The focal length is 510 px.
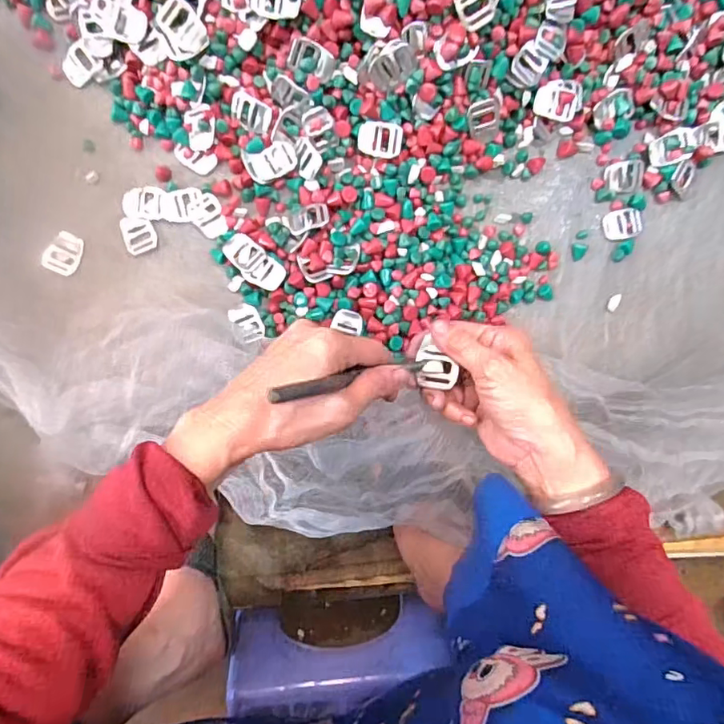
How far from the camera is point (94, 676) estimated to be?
24.2 centimetres

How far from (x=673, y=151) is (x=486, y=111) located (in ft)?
0.611

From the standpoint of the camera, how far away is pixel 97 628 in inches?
9.42

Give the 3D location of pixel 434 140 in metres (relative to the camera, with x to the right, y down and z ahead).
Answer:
(0.067, -0.204, 0.470)

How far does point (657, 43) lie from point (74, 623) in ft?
2.058

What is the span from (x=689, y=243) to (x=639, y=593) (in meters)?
0.364

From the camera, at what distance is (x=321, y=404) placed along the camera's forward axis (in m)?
0.294

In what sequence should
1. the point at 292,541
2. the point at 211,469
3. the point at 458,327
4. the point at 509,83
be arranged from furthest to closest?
the point at 292,541 > the point at 509,83 > the point at 458,327 > the point at 211,469

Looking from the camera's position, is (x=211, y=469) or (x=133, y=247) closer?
(x=211, y=469)

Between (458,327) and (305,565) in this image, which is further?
(305,565)

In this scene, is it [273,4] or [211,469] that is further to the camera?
[273,4]

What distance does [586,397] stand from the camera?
403 millimetres

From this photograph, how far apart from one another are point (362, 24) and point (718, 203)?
37.0 cm

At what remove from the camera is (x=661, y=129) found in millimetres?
490

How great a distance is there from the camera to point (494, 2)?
0.427 meters

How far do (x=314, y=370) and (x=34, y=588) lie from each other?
171 mm

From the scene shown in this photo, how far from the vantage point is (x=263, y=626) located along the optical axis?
21.71 inches

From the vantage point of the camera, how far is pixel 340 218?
48.3 centimetres

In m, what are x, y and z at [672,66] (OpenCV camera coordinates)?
(0.291, -0.277, 0.478)

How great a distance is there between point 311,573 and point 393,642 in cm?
10.9

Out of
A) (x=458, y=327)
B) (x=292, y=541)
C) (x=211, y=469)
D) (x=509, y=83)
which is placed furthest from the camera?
(x=292, y=541)

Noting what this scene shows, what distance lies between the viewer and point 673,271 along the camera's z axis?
1.650 ft

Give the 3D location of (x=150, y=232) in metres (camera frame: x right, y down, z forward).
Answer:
(-0.202, -0.123, 0.485)
